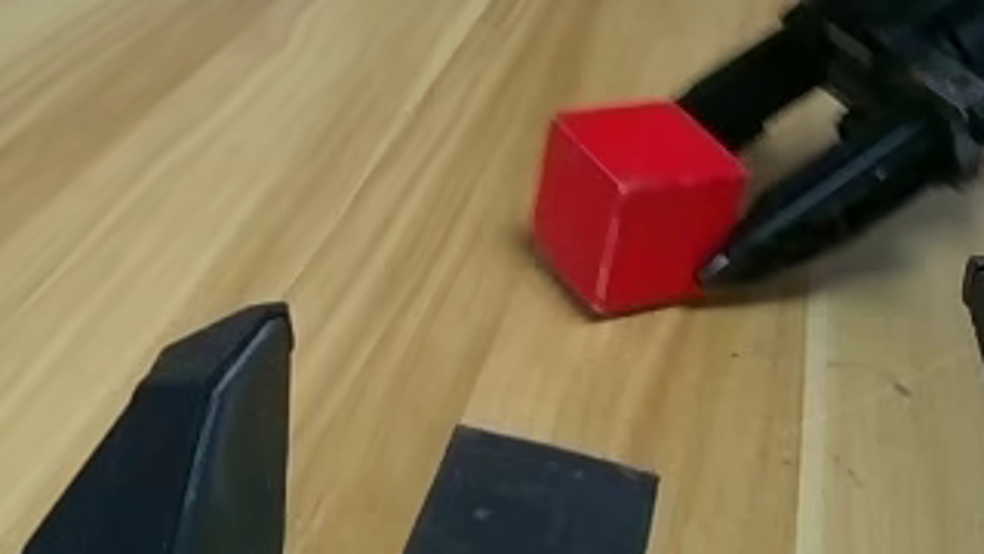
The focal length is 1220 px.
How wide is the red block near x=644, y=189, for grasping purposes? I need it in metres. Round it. 0.06 metres
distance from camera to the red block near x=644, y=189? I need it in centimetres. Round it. 31 centimetres
